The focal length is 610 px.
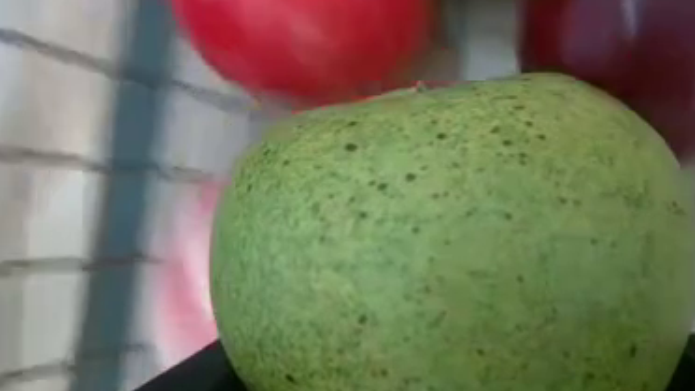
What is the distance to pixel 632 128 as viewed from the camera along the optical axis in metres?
0.08

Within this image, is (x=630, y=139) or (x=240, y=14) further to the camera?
(x=240, y=14)

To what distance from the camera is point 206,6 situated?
174 millimetres

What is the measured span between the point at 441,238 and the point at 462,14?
0.579 feet

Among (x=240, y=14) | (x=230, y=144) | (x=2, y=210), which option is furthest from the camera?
(x=2, y=210)

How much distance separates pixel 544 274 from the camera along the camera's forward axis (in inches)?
2.42

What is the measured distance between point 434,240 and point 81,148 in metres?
0.23

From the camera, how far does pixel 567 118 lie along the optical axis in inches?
2.84

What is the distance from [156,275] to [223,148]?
59 millimetres

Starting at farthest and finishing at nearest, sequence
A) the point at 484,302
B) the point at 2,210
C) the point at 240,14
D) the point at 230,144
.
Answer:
the point at 2,210 → the point at 230,144 → the point at 240,14 → the point at 484,302

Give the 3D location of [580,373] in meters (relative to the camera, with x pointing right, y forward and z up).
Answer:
(0.025, 0.063, -0.019)

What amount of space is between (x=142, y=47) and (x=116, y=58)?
0.01 metres

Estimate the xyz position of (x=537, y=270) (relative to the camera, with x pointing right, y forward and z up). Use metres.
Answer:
(0.020, 0.061, -0.008)

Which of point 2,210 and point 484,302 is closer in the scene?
point 484,302

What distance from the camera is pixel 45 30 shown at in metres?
0.27

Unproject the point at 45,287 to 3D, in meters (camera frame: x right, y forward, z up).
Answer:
(-0.128, 0.264, -0.040)

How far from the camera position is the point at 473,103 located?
0.07 m

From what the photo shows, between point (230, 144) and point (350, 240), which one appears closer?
point (350, 240)

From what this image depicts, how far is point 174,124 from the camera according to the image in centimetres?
25.1

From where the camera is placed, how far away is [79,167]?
262 mm

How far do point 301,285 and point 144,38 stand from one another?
0.22m

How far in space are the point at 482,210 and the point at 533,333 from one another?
0.01 meters

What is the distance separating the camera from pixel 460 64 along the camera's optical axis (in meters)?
0.22
